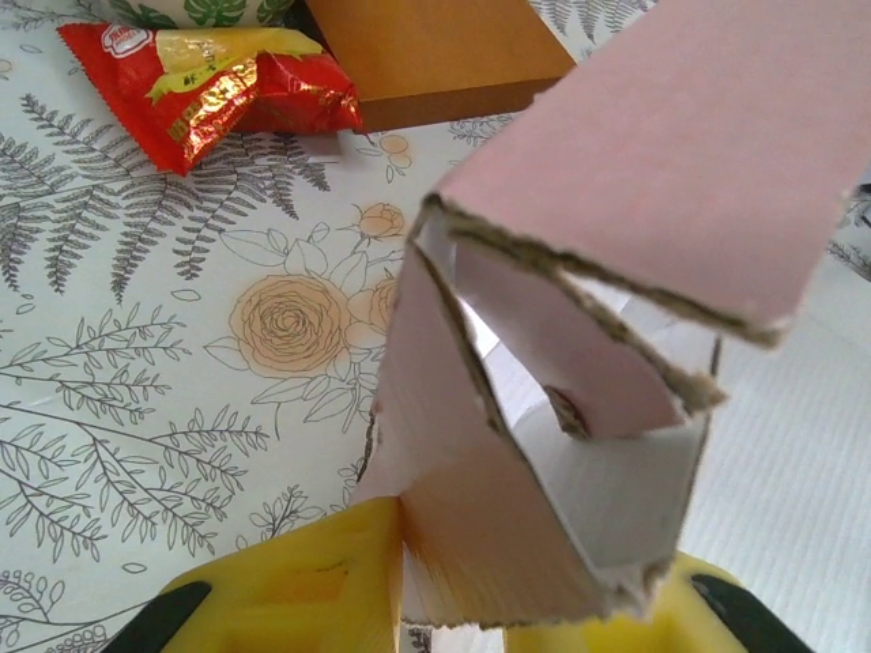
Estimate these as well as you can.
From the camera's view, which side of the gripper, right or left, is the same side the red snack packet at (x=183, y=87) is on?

Left.

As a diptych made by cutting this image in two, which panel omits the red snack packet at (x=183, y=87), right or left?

Right.

